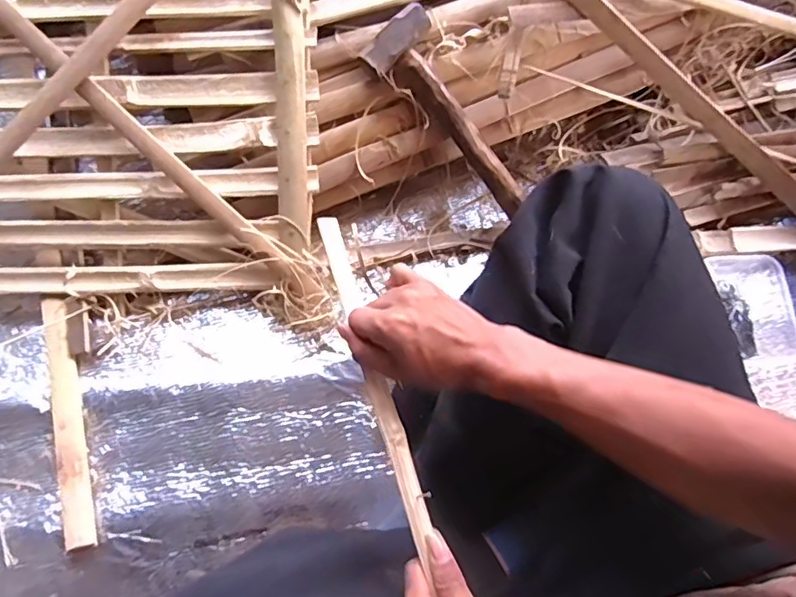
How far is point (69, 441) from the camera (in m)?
0.559
